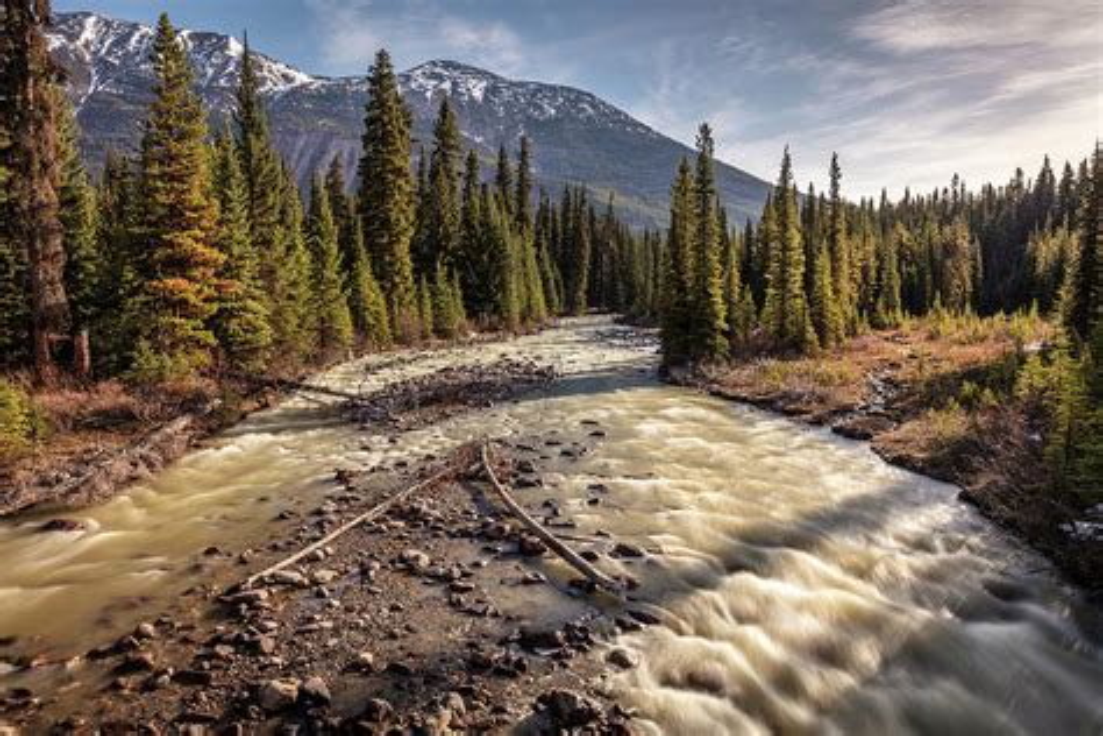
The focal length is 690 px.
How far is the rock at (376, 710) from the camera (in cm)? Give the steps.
Edge pixels: (363, 711), (394, 711)
Actual size ≈ 32.5 cm
Size in the image = 394 - 363 = 31 px
Depth = focal length · actual size / size in the image = 690 · 32.5 / 31 = 723.4 cm
